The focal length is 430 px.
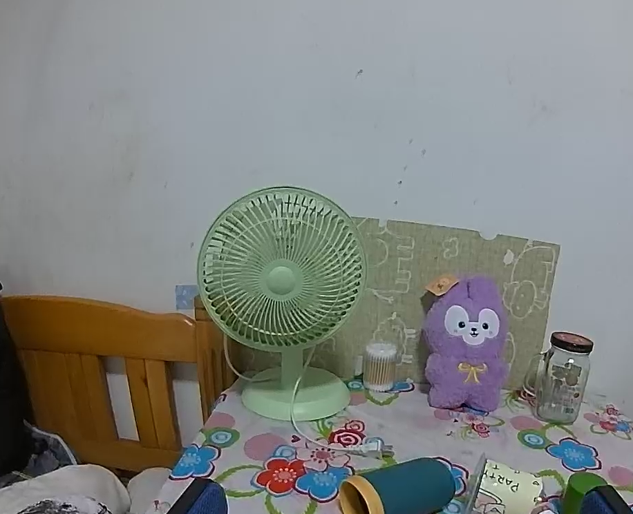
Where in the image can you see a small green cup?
(579, 494)

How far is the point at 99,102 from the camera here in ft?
2.43

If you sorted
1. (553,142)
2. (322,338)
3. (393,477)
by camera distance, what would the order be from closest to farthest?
(393,477) → (322,338) → (553,142)

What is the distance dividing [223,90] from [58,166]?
382 mm

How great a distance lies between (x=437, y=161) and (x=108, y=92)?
643 mm

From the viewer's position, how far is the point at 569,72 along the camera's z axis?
2.073 ft

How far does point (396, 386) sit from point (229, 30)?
2.363 ft

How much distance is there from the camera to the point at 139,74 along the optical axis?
28.54 inches

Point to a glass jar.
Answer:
(566, 376)

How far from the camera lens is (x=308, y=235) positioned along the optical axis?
52.4cm

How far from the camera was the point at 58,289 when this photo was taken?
785 millimetres

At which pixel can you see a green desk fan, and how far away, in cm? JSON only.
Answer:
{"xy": [285, 299], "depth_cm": 51.7}

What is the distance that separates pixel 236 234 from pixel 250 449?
10.64 inches

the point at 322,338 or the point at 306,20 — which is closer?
the point at 322,338

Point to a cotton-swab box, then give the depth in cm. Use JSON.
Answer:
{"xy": [381, 365], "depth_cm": 68.4}

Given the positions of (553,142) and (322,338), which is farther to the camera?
(553,142)

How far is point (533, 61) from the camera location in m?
0.64

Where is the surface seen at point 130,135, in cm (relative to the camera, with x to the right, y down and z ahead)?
(-35.7, -24.6, 73.8)

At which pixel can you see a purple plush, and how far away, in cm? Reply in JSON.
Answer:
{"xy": [466, 343], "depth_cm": 61.6}

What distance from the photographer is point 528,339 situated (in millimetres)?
693

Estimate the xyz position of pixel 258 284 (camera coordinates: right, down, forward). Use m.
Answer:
(-0.071, 0.032, 0.517)

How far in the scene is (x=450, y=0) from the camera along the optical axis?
647 millimetres
